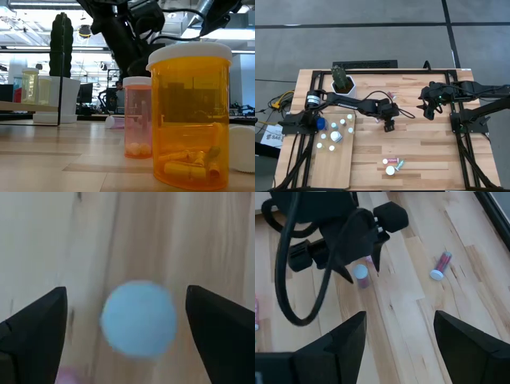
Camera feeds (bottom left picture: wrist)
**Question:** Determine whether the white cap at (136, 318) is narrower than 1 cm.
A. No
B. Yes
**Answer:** A

